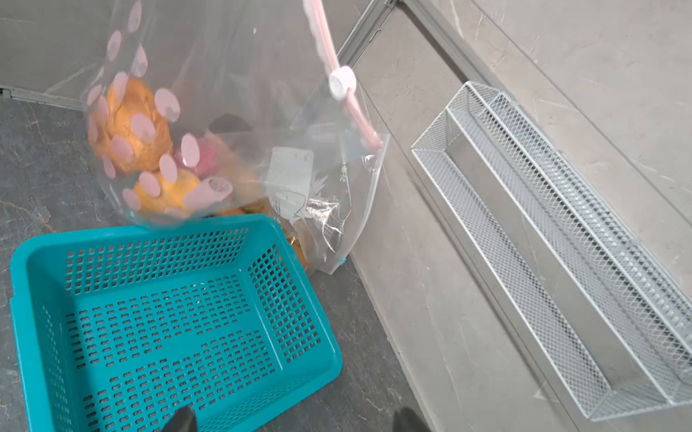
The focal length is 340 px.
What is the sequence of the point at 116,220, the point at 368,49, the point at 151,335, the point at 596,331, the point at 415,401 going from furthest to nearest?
1. the point at 368,49
2. the point at 415,401
3. the point at 596,331
4. the point at 116,220
5. the point at 151,335

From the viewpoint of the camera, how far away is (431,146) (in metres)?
0.636

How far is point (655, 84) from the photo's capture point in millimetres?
505

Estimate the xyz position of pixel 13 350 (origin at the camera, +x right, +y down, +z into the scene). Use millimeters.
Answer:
(-371, 140, 325)

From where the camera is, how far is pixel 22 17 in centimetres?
48.3

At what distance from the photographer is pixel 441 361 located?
688 millimetres

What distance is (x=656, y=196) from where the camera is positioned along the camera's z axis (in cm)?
50.3

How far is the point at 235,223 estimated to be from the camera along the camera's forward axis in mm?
497

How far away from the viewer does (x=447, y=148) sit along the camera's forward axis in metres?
0.673

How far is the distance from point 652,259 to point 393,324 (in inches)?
16.94

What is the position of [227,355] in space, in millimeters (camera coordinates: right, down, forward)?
(-179, 195, 477)

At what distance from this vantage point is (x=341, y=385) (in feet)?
1.910

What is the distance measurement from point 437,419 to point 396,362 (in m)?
0.125

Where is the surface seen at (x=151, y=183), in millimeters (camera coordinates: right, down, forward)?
(-219, -34, 354)

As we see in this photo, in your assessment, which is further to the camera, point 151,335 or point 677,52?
point 677,52

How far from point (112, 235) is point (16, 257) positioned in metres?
0.091

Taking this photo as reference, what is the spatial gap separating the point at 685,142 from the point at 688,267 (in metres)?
0.146

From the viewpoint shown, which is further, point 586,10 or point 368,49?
point 368,49

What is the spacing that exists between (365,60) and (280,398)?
0.712 meters

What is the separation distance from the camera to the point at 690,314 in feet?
1.538

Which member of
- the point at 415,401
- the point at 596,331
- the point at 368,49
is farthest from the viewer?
the point at 368,49

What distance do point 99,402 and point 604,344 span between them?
680 millimetres

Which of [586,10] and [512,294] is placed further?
[586,10]
